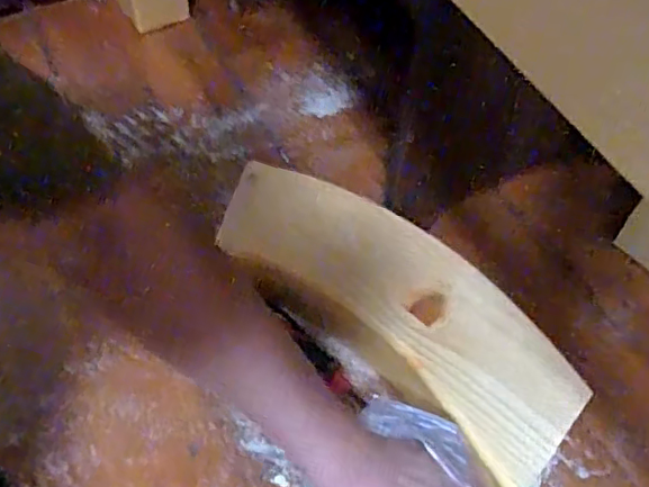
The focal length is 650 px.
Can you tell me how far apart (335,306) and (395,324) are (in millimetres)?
52

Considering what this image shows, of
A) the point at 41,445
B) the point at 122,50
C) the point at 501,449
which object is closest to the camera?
the point at 501,449

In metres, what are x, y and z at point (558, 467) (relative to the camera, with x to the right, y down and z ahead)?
(0.186, 0.178, 0.519)

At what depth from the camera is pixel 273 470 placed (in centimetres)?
50.8

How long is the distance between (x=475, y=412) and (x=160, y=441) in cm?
24.3

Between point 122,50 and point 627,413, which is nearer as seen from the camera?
point 627,413

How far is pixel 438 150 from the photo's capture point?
68.0 cm

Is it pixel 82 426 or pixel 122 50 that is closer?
pixel 82 426

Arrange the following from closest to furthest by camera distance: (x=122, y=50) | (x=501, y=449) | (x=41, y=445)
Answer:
(x=501, y=449) → (x=41, y=445) → (x=122, y=50)

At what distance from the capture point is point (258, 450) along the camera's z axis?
515 mm

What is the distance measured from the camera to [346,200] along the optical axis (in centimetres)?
56.1

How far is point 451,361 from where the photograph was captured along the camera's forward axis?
0.489 metres

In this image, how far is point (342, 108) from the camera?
28.46 inches

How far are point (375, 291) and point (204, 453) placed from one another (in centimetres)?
18.6

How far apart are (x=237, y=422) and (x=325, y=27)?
0.465m

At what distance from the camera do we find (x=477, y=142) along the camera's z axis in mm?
665

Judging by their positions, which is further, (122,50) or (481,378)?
(122,50)

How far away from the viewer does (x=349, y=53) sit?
29.59 inches

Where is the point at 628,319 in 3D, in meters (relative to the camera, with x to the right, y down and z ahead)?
(0.271, 0.068, 0.583)

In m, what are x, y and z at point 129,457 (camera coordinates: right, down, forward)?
(-0.150, 0.165, 0.498)

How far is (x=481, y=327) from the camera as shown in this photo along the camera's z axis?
19.54 inches

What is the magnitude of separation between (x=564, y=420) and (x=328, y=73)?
466mm

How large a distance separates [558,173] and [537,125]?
51 millimetres
